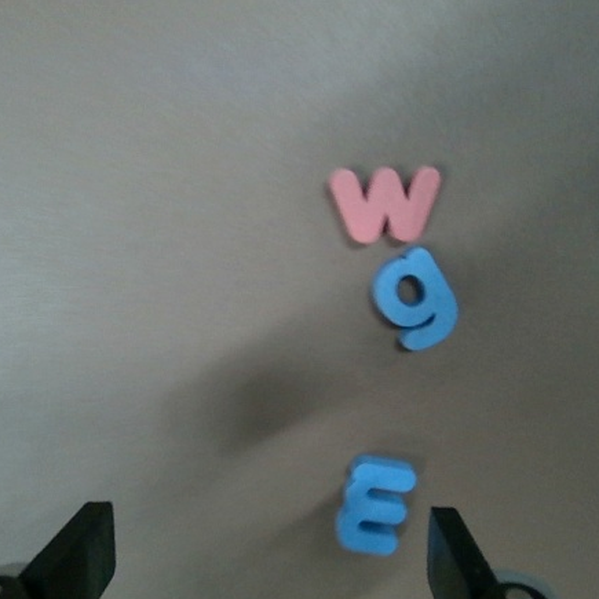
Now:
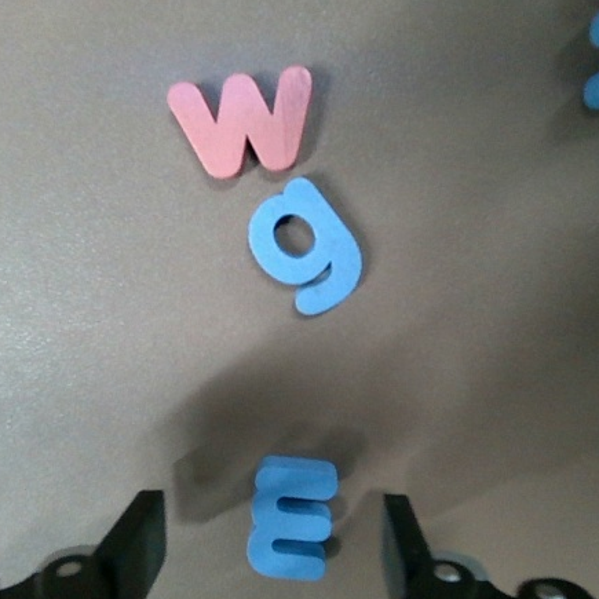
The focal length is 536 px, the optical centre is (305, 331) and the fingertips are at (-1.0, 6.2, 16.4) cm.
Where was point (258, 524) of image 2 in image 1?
[351, 508]
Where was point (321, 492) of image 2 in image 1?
[401, 486]
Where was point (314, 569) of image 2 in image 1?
[388, 545]
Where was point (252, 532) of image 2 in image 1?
[345, 514]
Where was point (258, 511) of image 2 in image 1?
[351, 498]
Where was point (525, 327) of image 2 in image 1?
[566, 371]
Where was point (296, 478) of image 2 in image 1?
[384, 474]
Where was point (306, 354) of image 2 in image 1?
[402, 379]
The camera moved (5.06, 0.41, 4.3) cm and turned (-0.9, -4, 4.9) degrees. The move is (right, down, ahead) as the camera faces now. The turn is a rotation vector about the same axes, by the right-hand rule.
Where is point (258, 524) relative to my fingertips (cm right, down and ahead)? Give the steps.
Match in image 1: (351, 508)
Lens distortion: small
Corrected for the turn = (351, 508) rotated by (0.9, 4, -4.9) degrees = (403, 494)
Parallax in x = 403 - 258 = 145 px
Pixels from centre = 403 - 305 = 98 px
Depth = (focal length * move right - pixels from centre * move ahead) / parallax = (536 * 5.06 - 98 * 4.3) / 145 = (2712.16 - 421.4) / 145 = 2290.76 / 145 = 15.8 cm
Right of the camera = (x - centre x) * depth / focal length = (258 - 305) * 15.8 / 536 = -1.4 cm
Down from the camera = (y - centre y) * depth / focal length = (524 - 331) * 15.8 / 536 = 5.7 cm
From the fingertips = (right, down, depth) - fingertips = (-1.4, 5.7, 15.8) - (-1.0, 6.2, 16.4) = (-0.4, -0.5, -0.6) cm
Between the fingers? yes
